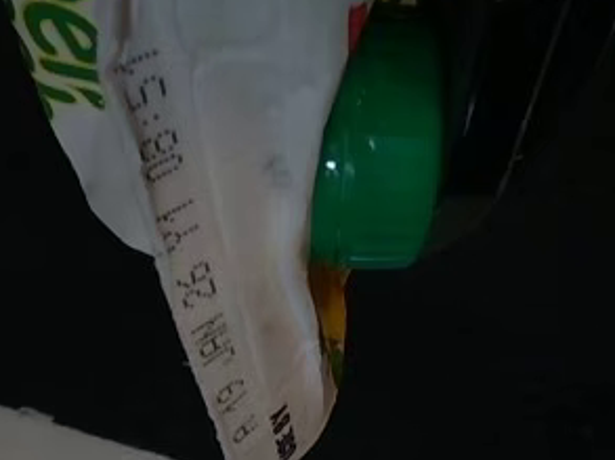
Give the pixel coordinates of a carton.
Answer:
[213,190]

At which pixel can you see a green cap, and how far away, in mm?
(383, 141), 79 mm

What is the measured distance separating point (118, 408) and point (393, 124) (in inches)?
24.04

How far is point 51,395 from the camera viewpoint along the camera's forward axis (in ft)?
2.104

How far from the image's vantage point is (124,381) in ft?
2.127

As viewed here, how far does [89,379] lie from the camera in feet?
2.115

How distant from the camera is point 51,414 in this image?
64.1cm

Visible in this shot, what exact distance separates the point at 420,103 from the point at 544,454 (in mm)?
687

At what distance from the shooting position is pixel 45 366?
2.099 feet

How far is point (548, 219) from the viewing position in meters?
0.693

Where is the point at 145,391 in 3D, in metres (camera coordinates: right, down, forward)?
(-0.130, 0.129, 0.651)

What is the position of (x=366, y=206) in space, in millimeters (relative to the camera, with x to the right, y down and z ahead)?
(6, -2, 82)

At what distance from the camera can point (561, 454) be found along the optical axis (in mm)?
707

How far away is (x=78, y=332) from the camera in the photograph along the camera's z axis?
643 mm
